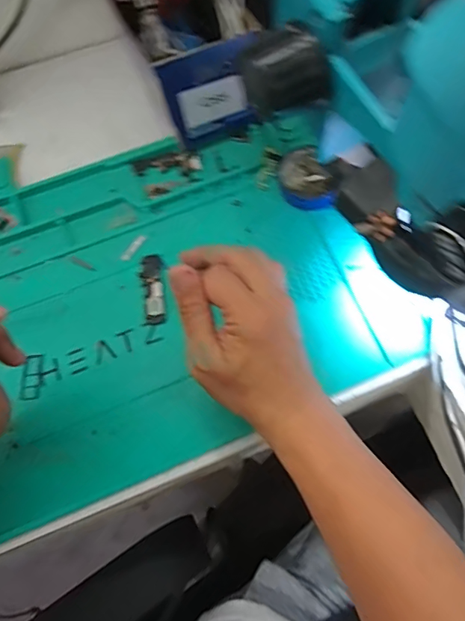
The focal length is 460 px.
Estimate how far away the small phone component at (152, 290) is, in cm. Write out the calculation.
Edge pixels: (151, 254), (154, 325)
Actual size ≈ 6.3 cm
Size in pixels = sqrt((154 - 151)^2 + (325 - 254)^2) = 71 px
Depth = focal length * actual size / size in pixels = 460 * 6.3 / 71 = 40.8 cm
